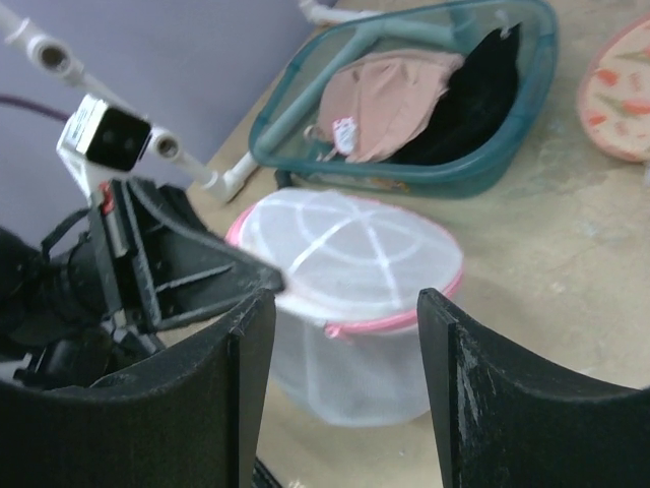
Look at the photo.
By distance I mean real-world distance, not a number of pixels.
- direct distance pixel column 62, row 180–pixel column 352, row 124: 0.467 m.
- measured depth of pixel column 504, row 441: 0.066 m.
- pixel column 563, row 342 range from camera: 0.350 m.
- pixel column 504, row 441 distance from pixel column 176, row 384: 0.052 m.
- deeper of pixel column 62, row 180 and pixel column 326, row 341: Pixel column 62, row 180.
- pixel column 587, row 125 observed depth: 0.395 m.
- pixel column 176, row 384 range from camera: 0.071 m.
